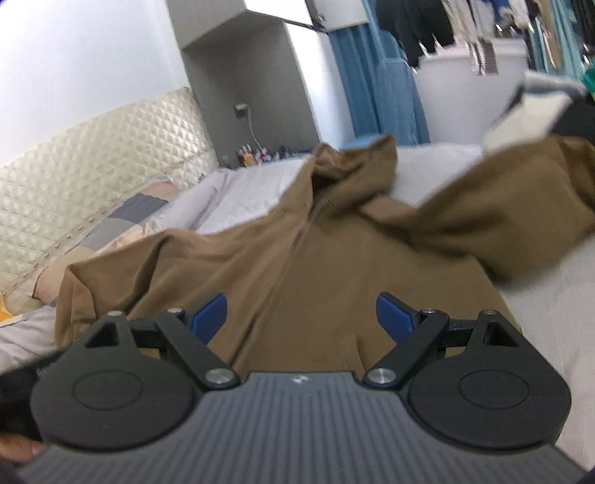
- Is the surface at x=276, y=61 nearer to the camera than the surface at x=357, y=301, or the other way round?
- the surface at x=357, y=301
- Can you tell how far the surface at x=401, y=10 is from the camera? I need it in centimetres. Roughly is fine.
- about 97 cm
- What's the distance from my viewpoint to the surface at x=267, y=348? I need it in centimetres. Roughly is fine.
- about 29 cm
- What's nearer the camera in this picture, the surface at x=307, y=94 or the surface at x=144, y=214?
- the surface at x=144, y=214
- Distance of the surface at x=305, y=19 from the lens? I need it in centimetres. Roughly is fine.
- about 144 cm
